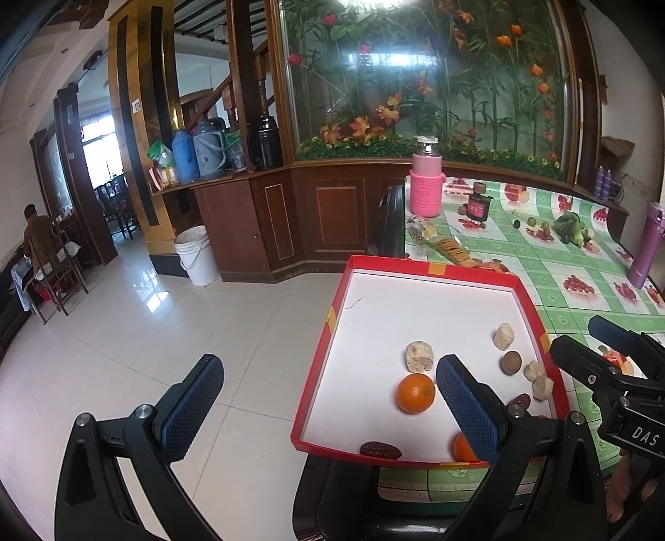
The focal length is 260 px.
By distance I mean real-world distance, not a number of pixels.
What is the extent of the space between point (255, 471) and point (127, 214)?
381.5 cm

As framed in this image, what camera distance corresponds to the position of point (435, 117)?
110.1cm

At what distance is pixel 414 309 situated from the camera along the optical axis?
304mm

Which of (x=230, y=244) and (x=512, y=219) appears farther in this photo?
(x=230, y=244)

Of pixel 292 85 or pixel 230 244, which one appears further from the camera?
pixel 230 244

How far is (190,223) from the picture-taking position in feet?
5.853

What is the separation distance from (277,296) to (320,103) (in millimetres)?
1172

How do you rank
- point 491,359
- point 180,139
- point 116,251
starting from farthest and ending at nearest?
point 116,251 → point 180,139 → point 491,359

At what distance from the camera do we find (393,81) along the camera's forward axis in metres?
1.016

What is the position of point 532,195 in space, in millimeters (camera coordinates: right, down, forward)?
(606, -256, 560)

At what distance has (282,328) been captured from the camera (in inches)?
52.29

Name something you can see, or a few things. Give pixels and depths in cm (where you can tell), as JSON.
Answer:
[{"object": "white bucket", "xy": [195, 256], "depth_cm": 160.0}, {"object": "purple flask", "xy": [646, 246]}, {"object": "orange", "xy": [416, 392], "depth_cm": 18.5}, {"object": "seated person", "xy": [40, 237]}]

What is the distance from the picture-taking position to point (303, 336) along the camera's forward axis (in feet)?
4.173

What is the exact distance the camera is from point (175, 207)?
1632 millimetres

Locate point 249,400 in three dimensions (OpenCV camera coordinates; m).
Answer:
(-0.350, 0.517, 0.986)

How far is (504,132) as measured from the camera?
1040 mm

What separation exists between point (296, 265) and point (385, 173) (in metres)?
0.810

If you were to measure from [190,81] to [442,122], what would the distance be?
4377 millimetres
